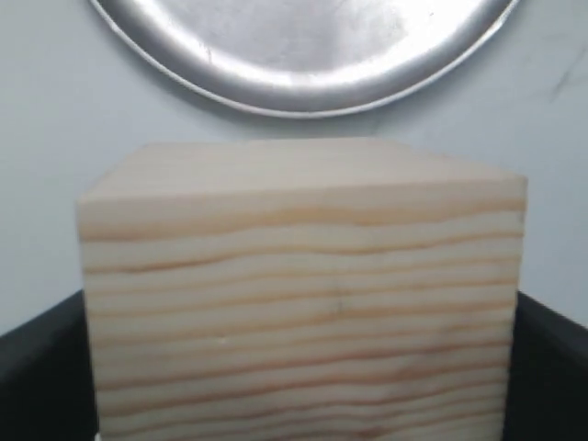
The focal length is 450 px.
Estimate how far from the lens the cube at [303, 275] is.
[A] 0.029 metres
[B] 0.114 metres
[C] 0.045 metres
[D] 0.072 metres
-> D
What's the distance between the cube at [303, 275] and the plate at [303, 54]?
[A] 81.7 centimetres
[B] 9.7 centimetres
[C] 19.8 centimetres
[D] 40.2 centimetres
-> C
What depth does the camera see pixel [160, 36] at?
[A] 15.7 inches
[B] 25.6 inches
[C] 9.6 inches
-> C
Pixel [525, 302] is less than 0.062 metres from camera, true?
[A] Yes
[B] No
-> B
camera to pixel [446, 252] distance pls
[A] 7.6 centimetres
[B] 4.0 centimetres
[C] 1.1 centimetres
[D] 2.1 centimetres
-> A
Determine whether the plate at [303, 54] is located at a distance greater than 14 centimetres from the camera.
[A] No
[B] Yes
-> B
